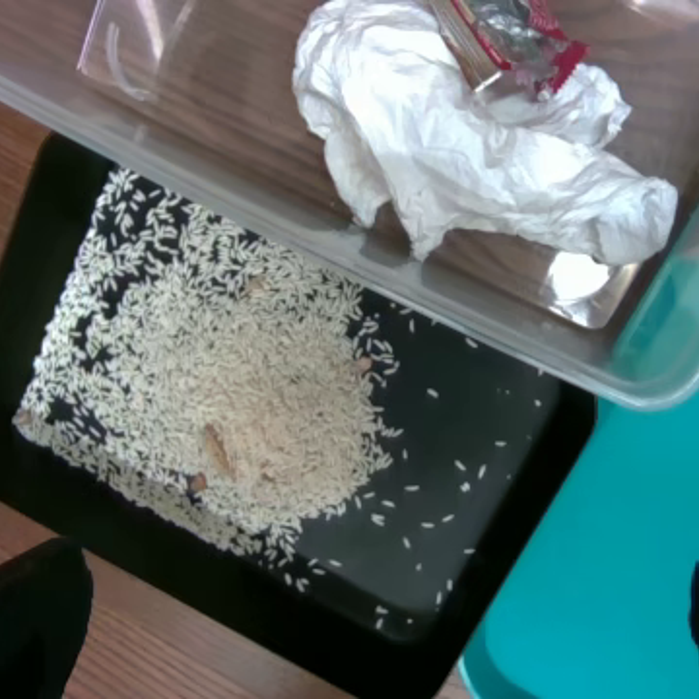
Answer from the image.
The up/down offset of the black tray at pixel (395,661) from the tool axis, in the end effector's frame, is 21.1 centimetres down.
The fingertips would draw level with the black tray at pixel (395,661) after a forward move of 14.8 centimetres.
